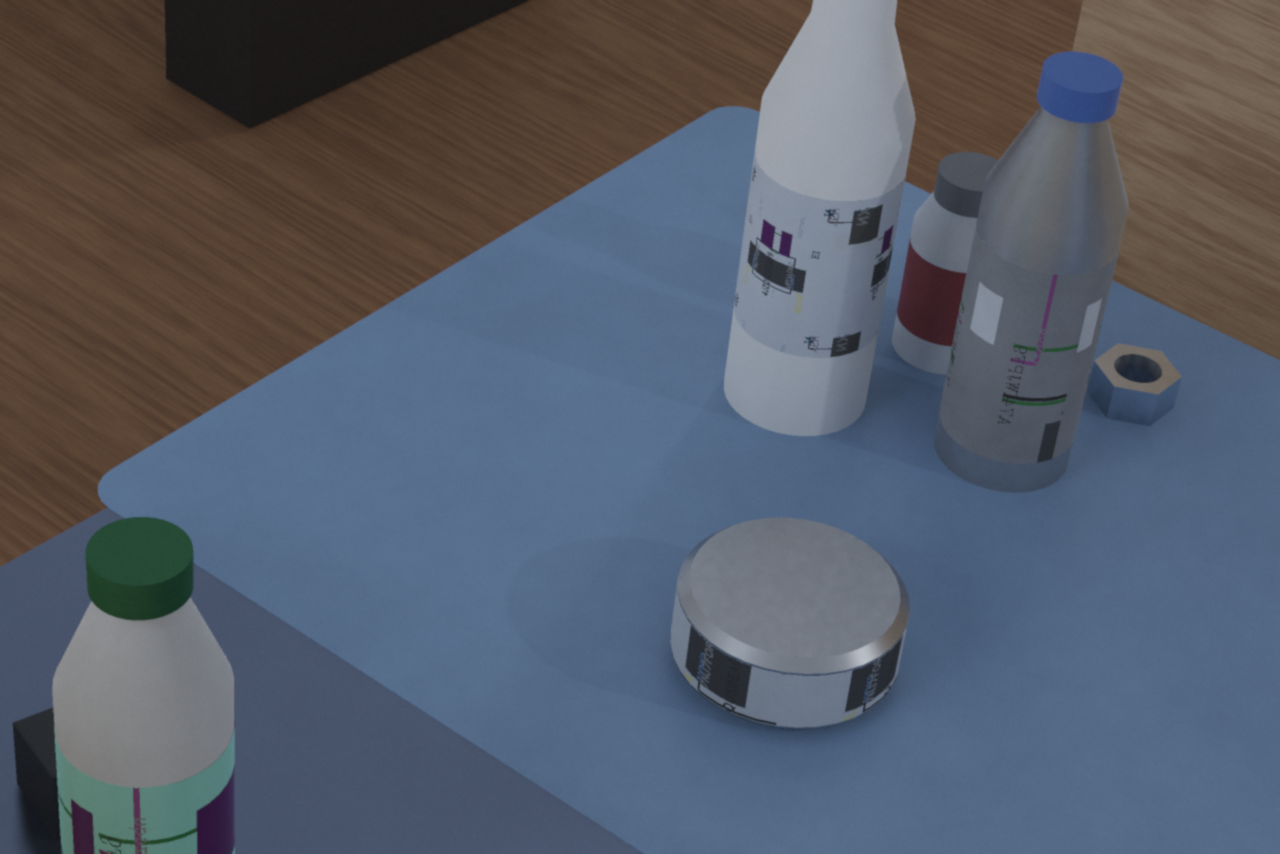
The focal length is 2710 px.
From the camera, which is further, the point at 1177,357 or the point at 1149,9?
the point at 1149,9

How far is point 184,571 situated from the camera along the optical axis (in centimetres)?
76.1

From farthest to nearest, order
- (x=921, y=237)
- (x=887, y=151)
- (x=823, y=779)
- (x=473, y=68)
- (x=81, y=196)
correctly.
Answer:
(x=473, y=68)
(x=81, y=196)
(x=921, y=237)
(x=887, y=151)
(x=823, y=779)

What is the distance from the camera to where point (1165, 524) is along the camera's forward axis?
1087mm

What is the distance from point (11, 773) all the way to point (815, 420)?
36.1cm

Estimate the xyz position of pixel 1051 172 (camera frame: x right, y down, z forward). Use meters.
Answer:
(0.154, -0.095, 1.013)

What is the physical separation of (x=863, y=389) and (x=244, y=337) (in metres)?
1.213

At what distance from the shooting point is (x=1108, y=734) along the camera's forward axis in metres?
0.986

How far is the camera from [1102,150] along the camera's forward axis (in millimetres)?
1014

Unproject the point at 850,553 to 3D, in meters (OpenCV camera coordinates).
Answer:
(0.078, 0.047, 1.000)

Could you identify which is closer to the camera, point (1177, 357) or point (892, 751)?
point (892, 751)

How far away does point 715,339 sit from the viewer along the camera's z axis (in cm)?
116.0

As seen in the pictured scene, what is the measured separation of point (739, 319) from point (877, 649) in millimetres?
189

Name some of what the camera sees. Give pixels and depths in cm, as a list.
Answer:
- bottle [1037, 286]: 103.3 cm

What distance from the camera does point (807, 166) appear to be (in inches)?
40.74

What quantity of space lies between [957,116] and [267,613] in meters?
1.742

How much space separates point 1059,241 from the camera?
1020 millimetres

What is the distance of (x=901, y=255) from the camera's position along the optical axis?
48.20 inches
